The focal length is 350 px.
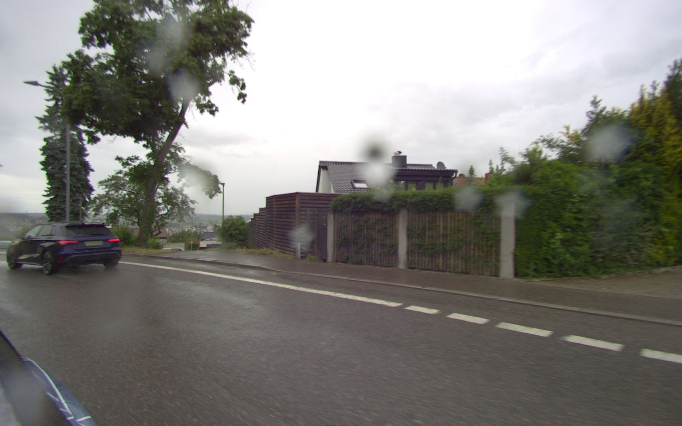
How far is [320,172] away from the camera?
96.5 ft

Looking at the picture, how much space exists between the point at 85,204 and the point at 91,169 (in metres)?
2.89

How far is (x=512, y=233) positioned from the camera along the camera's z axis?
7.23 meters

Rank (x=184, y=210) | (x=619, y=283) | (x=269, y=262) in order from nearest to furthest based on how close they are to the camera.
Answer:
(x=619, y=283)
(x=269, y=262)
(x=184, y=210)

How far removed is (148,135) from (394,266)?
13504 millimetres

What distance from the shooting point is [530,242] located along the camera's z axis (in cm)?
729

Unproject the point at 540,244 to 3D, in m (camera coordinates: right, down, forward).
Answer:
(4.22, 0.66, 7.31)

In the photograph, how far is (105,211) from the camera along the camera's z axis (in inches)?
1147

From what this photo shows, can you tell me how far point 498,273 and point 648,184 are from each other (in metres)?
4.13

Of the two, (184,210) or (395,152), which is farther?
(184,210)

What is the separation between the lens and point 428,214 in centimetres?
912

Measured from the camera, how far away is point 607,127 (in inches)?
328

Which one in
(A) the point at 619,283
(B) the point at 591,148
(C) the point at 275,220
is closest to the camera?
(A) the point at 619,283

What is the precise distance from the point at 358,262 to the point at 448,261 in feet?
8.52

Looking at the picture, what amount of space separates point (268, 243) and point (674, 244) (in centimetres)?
1239

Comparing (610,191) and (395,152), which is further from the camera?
(395,152)

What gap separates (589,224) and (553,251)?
1107mm

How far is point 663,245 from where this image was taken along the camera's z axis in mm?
8418

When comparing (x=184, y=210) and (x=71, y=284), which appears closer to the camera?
(x=71, y=284)

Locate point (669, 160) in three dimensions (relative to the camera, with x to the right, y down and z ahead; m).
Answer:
(7.98, -1.18, 8.47)

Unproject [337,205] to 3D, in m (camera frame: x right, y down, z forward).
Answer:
(0.06, -0.19, 10.23)

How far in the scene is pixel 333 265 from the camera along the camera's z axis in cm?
1004

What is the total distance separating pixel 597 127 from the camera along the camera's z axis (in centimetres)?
820
